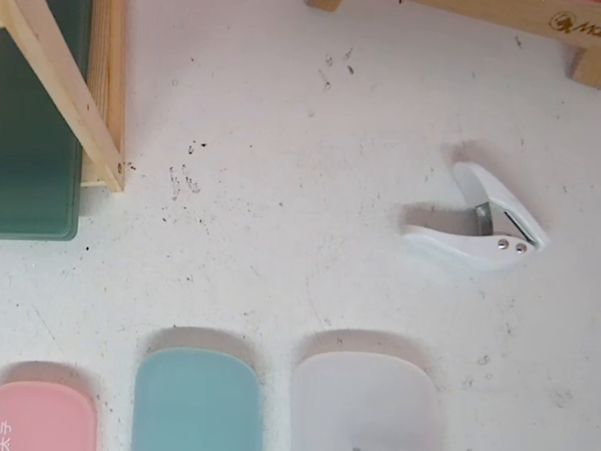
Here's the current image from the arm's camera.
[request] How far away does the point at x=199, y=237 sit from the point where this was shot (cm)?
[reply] About 36.9cm.
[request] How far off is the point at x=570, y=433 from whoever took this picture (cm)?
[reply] About 37.5cm.
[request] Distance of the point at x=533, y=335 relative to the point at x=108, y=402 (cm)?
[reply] About 24.8cm.
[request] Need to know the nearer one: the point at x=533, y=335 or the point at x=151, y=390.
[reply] The point at x=151, y=390.
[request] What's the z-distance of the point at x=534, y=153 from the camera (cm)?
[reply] About 40.7cm.
